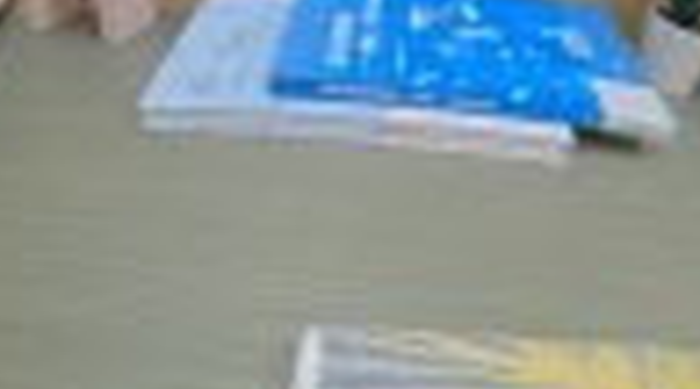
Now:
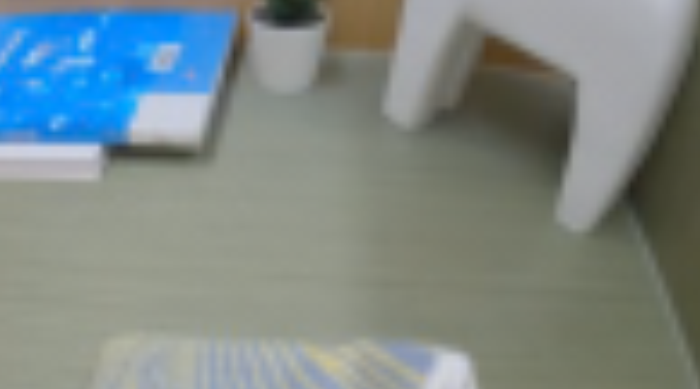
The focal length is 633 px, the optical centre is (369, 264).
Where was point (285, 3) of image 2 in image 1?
[682, 9]
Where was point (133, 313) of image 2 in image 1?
[692, 309]
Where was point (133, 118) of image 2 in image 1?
[602, 102]
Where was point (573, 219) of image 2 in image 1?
out of view
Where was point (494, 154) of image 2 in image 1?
out of view
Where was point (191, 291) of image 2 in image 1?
out of view
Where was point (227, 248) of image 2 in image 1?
out of view
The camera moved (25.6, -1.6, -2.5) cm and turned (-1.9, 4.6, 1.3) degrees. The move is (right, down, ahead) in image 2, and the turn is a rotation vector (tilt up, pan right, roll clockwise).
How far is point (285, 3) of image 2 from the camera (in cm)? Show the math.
In image 1: (682, 9)
Lens distortion: too large to triangulate
Depth by eye ≈ 42.9 cm
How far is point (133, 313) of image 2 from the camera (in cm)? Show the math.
In image 1: (692, 309)
Lens distortion: too large to triangulate
Depth by eye ≈ 31.3 cm
